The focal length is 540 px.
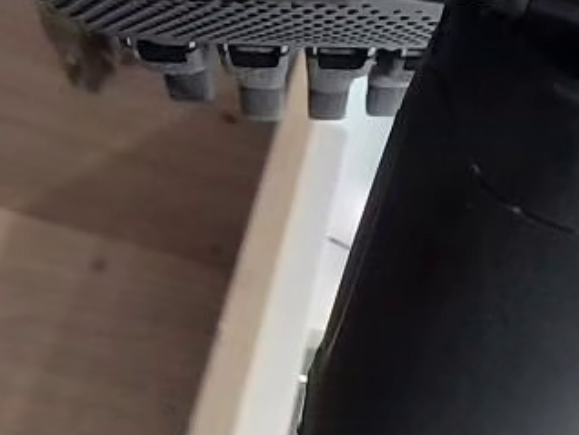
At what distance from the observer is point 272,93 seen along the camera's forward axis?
0.510 ft

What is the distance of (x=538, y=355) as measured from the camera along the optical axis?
48 mm

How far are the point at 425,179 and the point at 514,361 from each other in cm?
1.9

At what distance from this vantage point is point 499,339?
49 mm

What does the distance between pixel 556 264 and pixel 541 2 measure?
0.074 ft

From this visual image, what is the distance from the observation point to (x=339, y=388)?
0.062 meters

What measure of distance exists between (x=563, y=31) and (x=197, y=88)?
126 millimetres

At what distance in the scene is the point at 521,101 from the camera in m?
0.045

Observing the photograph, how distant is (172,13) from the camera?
3.18 inches

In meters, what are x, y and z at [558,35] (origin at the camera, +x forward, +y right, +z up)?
(0.045, 0.023, 0.016)

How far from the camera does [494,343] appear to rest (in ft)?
0.160

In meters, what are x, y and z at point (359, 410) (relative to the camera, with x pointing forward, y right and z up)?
(0.059, 0.008, -0.021)

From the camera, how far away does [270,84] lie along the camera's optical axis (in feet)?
0.495

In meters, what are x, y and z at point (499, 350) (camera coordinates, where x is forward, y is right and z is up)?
(0.049, 0.019, -0.012)

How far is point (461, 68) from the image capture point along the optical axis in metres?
0.049
